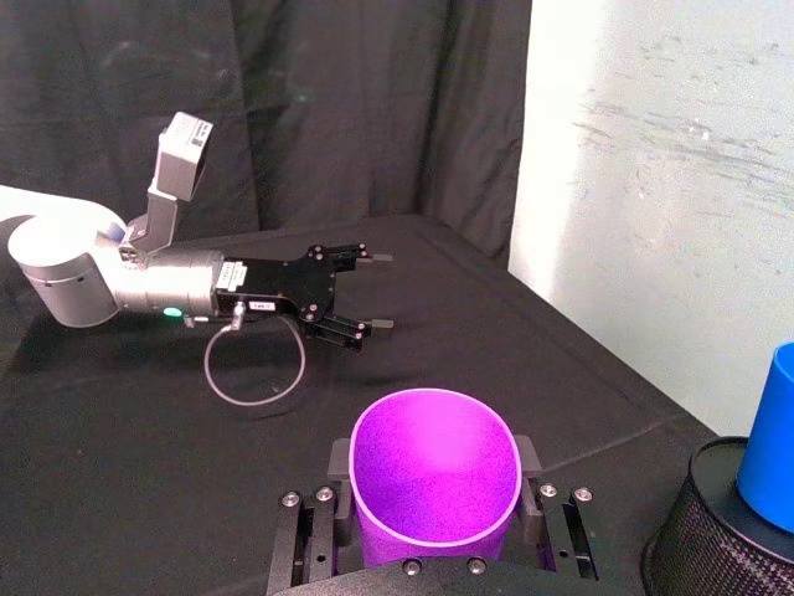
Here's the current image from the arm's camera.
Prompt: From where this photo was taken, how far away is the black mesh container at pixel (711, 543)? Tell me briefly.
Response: Roughly 25.6 cm.

